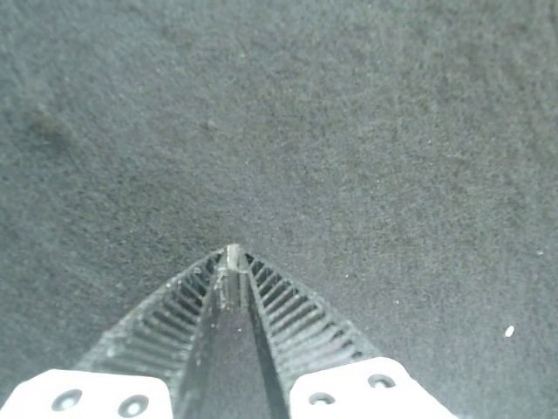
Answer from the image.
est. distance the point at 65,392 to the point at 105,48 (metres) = 0.124
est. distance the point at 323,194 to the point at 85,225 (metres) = 0.095
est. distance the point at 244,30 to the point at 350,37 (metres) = 0.044
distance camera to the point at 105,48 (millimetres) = 150
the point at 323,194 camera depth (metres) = 0.169
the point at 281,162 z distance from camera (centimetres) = 16.5
